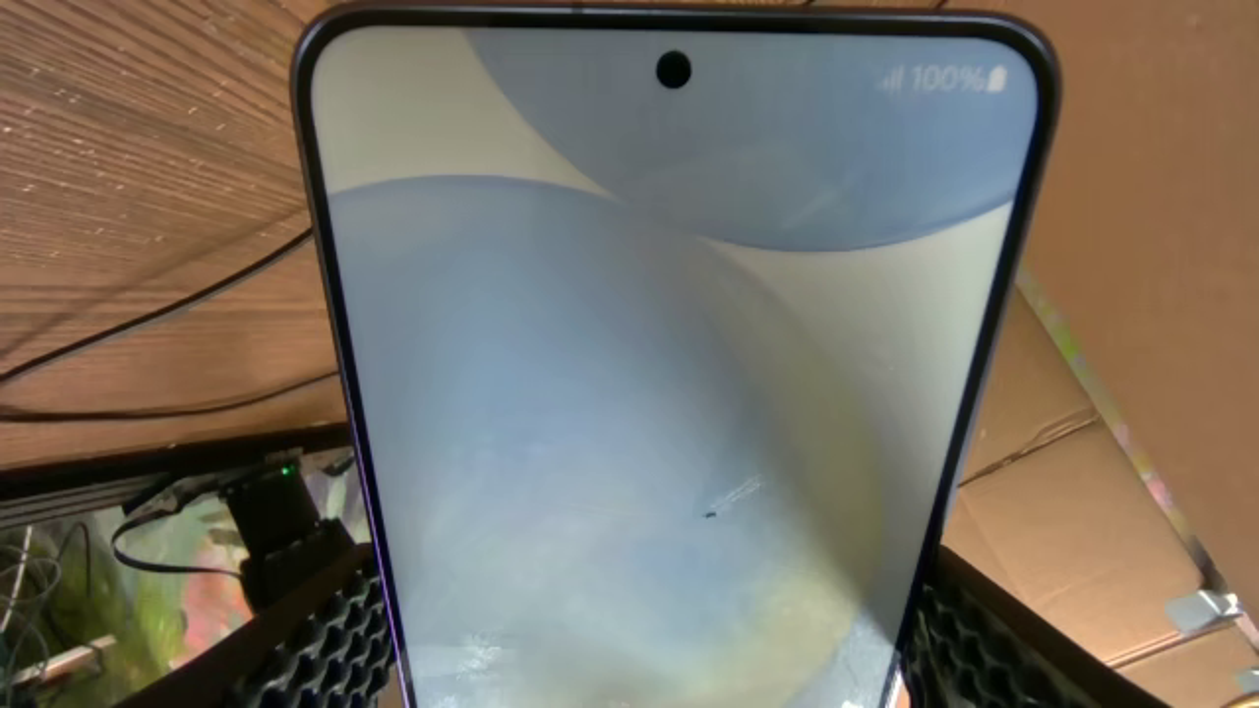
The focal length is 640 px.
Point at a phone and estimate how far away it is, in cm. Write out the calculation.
Pixel: (671, 209)
Endpoints: (341, 356), (988, 356)
Apparent size = 988 − 341 = 647 px
Actual size ≈ 7.4 cm
Distance = focal length × actual size / apparent size = 640 × 7.4 / 647 = 7.3 cm
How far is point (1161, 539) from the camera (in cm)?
86.7
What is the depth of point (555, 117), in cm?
6.3
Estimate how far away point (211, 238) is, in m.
0.281
